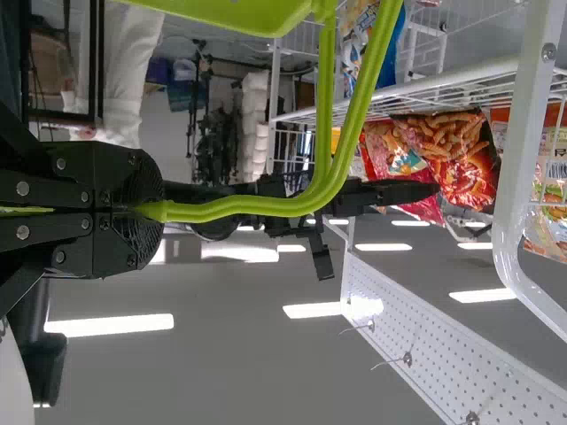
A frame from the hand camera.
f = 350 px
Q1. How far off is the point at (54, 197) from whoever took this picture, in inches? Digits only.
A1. 4.9

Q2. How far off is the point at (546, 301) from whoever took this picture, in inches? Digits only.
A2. 10.7

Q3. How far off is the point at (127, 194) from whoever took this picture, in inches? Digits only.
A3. 6.4

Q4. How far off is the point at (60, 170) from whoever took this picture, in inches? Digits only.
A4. 5.2

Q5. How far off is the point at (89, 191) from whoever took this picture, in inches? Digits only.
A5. 5.6

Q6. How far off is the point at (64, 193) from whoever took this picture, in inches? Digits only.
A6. 5.1

